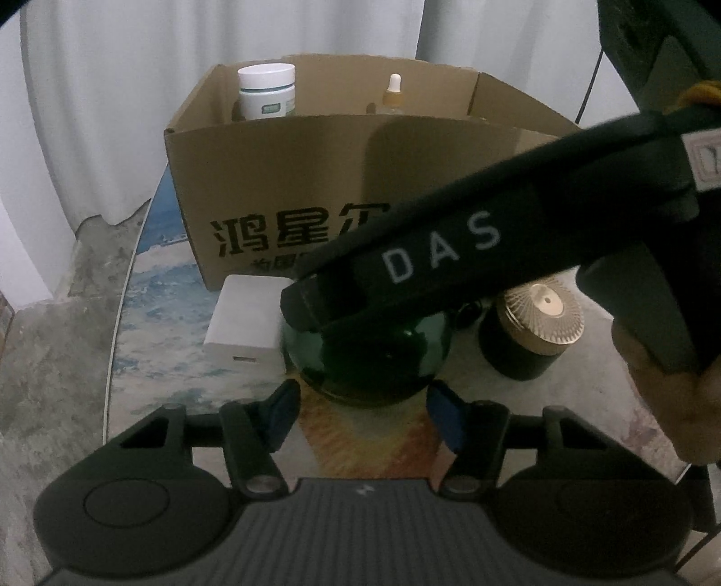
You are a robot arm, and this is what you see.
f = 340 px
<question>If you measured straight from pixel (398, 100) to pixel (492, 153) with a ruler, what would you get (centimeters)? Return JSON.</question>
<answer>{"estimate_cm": 16.4}</answer>
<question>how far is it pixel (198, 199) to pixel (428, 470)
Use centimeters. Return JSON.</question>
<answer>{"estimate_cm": 17.9}</answer>
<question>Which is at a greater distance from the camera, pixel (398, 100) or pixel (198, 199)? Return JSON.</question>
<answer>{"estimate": "pixel (398, 100)"}</answer>
